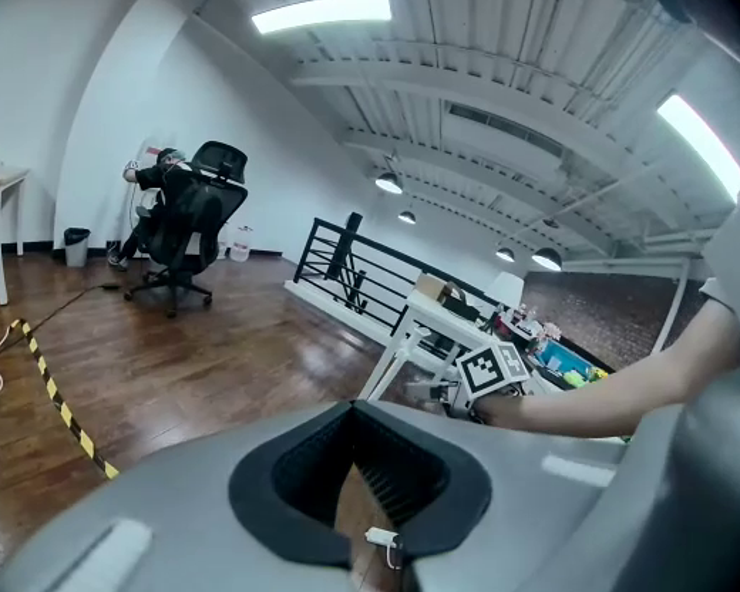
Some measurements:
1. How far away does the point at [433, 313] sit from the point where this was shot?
106.4cm
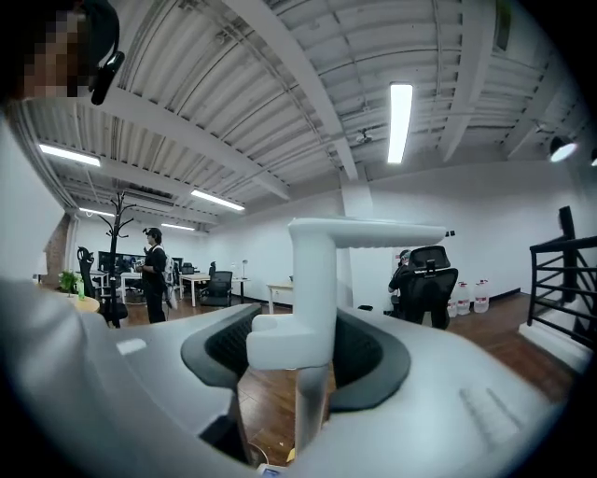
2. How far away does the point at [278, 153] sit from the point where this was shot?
228.9cm
